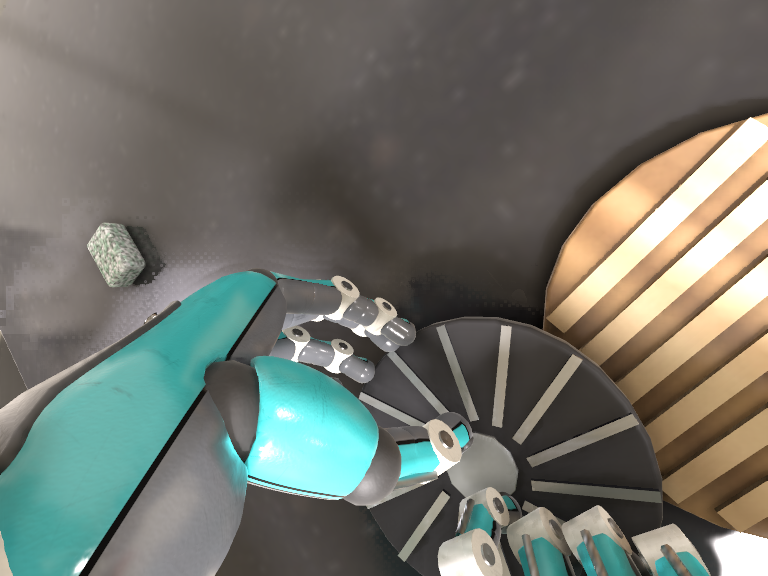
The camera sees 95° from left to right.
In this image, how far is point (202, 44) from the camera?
207 millimetres

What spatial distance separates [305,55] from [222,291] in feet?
0.54

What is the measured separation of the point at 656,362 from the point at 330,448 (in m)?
0.12

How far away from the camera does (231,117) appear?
20.2 centimetres

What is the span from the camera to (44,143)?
0.908ft

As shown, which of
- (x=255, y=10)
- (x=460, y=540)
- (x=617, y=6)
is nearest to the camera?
(x=460, y=540)

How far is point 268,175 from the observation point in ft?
0.64

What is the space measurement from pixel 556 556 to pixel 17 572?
0.09 metres

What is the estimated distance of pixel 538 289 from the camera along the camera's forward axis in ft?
0.47

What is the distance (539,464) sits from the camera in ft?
0.36

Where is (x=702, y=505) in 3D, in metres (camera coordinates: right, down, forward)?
(0.108, 0.074, 0.118)

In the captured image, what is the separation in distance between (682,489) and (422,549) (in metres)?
0.09

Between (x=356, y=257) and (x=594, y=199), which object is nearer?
(x=594, y=199)

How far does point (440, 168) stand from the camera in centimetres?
15.7

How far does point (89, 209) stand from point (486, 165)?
28.5cm

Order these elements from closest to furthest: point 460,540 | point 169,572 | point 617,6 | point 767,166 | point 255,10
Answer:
1. point 169,572
2. point 460,540
3. point 767,166
4. point 617,6
5. point 255,10

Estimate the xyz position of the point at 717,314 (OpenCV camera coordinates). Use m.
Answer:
(0.107, 0.009, 0.112)

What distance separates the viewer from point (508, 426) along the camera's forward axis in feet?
0.37

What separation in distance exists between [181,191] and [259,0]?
11.7 cm

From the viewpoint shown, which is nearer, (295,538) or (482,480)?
(482,480)

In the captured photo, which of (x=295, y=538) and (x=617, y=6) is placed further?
(x=295, y=538)

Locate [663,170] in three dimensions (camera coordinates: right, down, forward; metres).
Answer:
(0.093, -0.039, 0.117)

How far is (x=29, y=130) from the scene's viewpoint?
0.931 feet
